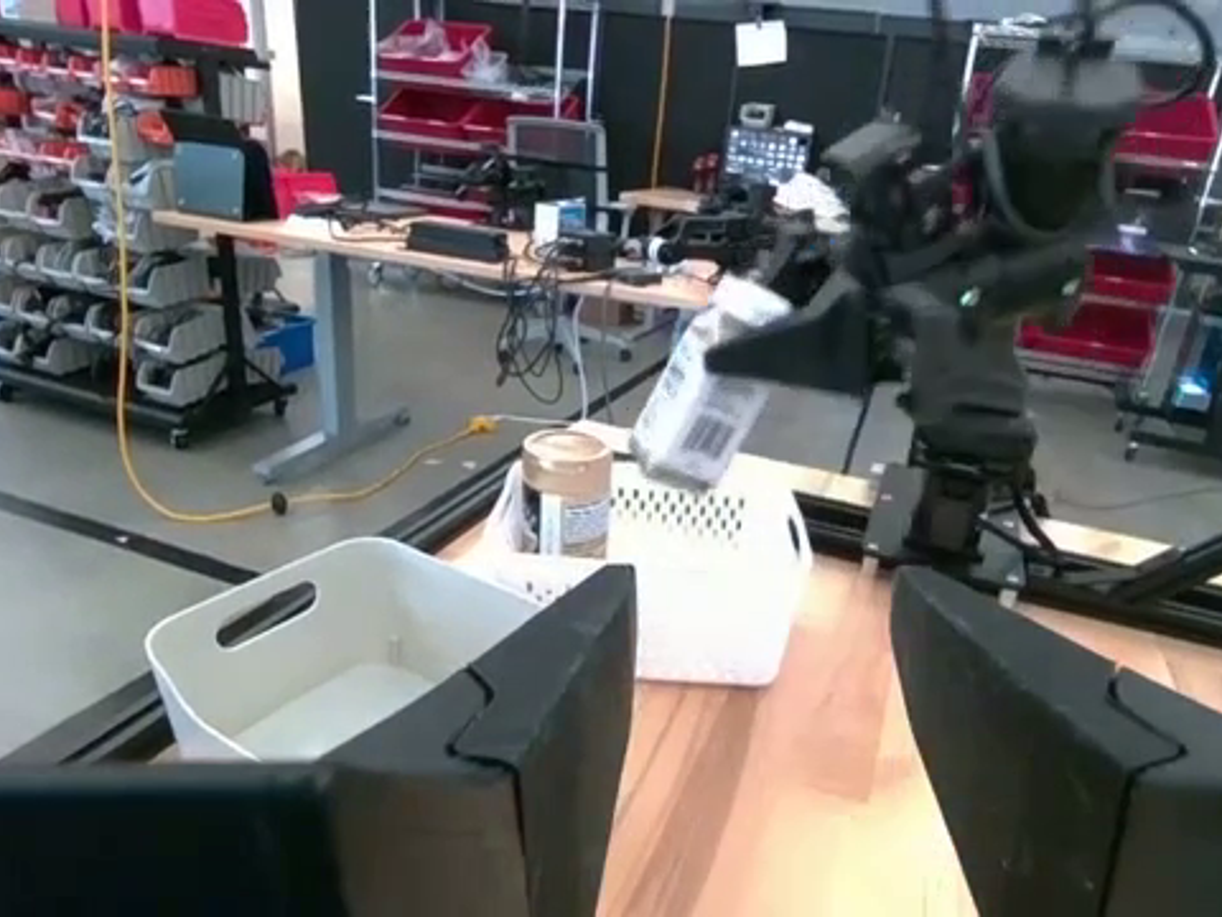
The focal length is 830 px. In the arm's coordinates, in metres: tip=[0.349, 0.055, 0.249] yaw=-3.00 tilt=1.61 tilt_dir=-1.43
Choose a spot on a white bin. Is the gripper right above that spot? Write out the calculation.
White bin: at (271, 699)
Where the gripper would land: below the image
Error right in the image ≈ -0.205 m
Error up in the image ≈ 0.274 m
Image right, in the arm's axes = (cos(yaw), sin(yaw)) = (cos(-3.00), sin(-3.00)) = (-0.990, -0.141)
Image up, in the arm's axes = (-sin(yaw), cos(yaw)) = (0.141, -0.990)
Move = error right × image right + error up × image up = -0.205 × (-0.990, -0.141) + 0.274 × (0.141, -0.990) = (0.242, -0.242) m
New position = tip + move = (0.349, 0.055) + (0.242, -0.242) = (0.591, -0.187) m
Length of the move = √(0.242² + (-0.242)²) = 0.342 m
Lined up (within 0.02 m)? 0.342 ≥ 0.02, so no
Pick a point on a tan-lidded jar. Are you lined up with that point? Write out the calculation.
Tan-lidded jar: at (566, 459)
Where the gripper would land: below the image
Error right in the image ≈ -0.076 m
Error up in the image ≈ 0.394 m
Image right, in the arm's axes = (cos(yaw), sin(yaw)) = (cos(-3.00), sin(-3.00)) = (-0.990, -0.141)
Image up, in the arm's axes = (-sin(yaw), cos(yaw)) = (0.141, -0.990)
Move = error right × image right + error up × image up = -0.076 × (-0.990, -0.141) + 0.394 × (0.141, -0.990) = (0.131, -0.379) m
New position = tip + move = (0.349, 0.055) + (0.131, -0.379) = (0.480, -0.324) m
Length of the move = √(0.131² + (-0.379)²) = 0.401 m
Lined up (within 0.02 m)? 0.401 ≥ 0.02, so no
